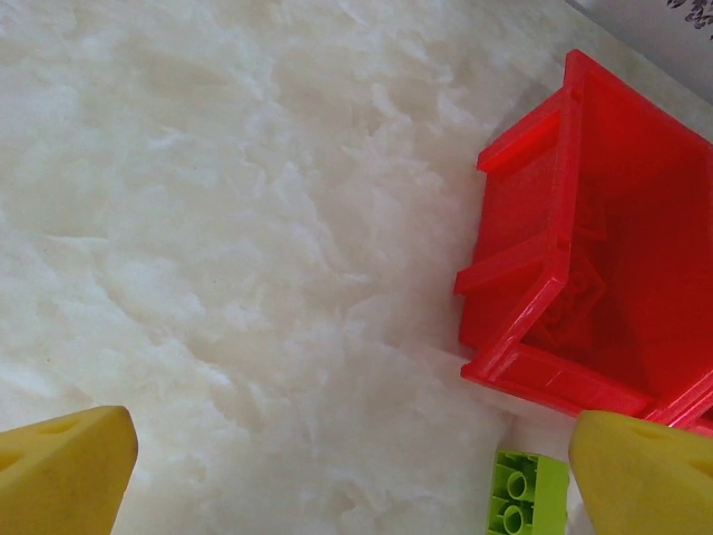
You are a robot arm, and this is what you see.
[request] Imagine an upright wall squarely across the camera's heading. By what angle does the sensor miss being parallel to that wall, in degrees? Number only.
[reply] 61
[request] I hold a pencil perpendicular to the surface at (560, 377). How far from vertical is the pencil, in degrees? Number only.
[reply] 52
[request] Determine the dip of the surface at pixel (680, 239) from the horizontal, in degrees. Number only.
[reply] 85
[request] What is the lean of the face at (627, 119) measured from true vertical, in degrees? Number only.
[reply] 9
